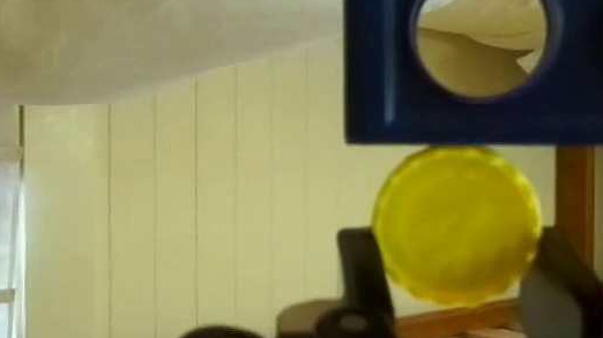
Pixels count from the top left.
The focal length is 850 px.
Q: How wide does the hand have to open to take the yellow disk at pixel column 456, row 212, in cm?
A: Roughly 3.2 cm
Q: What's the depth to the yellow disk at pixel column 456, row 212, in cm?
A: Roughly 16.0 cm
